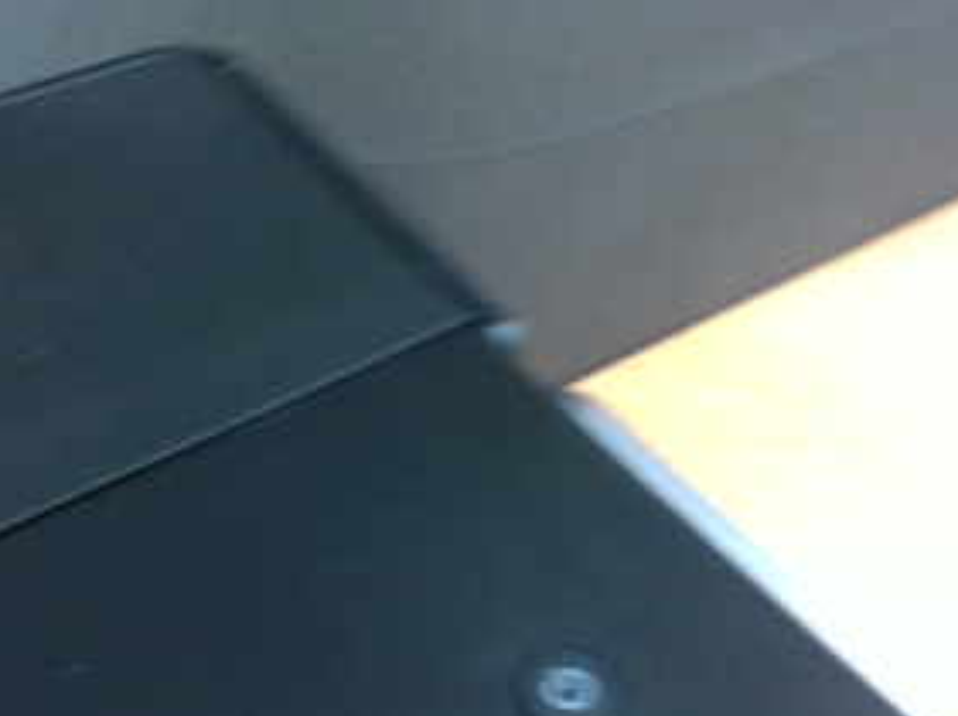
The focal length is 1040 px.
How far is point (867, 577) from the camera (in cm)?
50.3
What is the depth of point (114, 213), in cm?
19.9
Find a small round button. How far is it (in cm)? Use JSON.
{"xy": [567, 693], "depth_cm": 12.5}
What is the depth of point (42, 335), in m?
0.175
